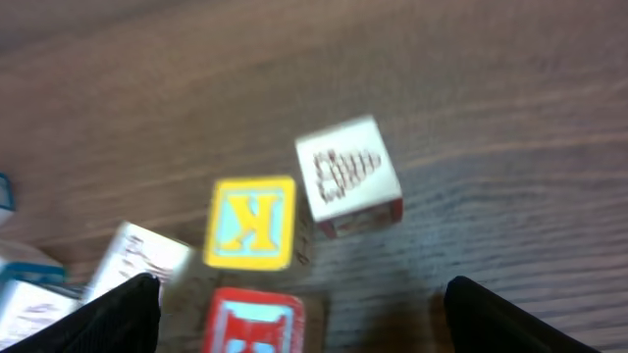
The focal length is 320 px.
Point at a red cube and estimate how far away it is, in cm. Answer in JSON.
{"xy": [253, 324], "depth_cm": 9.3}
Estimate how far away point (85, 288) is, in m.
0.144
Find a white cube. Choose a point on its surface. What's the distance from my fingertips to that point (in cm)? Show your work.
Where the fingertips would meet: at (310, 292), depth ≈ 9.5 cm
White cube: at (348, 176), depth ≈ 10.6 cm
Ahead = object depth − fingertip depth = 10.6 − 9.5 = 1.1 cm
Right of the fingertips ≈ 1.3 cm
Down from the fingertips ≈ -3.4 cm
Distance = √(ahead² + right² + down²) = √(1.1² + 1.3² + (-3.4)²) = 3.8 cm
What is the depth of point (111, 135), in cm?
17.9
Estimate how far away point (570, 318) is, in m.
0.101
